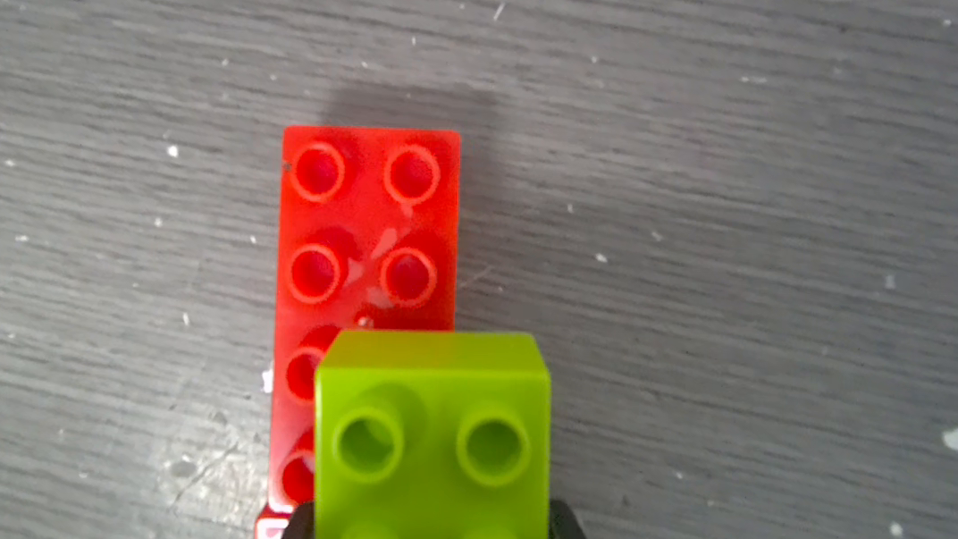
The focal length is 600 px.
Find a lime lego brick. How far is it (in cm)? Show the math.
Pixel: (434, 404)
Edge pixels: (316, 524), (547, 526)
Size in pixels = √((547 - 316)² + (526 - 524)²) = 231 px
Physical size ≈ 2.7 cm
Distance from the camera = focal length · physical size / size in pixels = 600 · 2.7 / 231 = 7.0 cm
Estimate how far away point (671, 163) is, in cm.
11.9
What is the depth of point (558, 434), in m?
0.119
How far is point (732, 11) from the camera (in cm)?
11.9
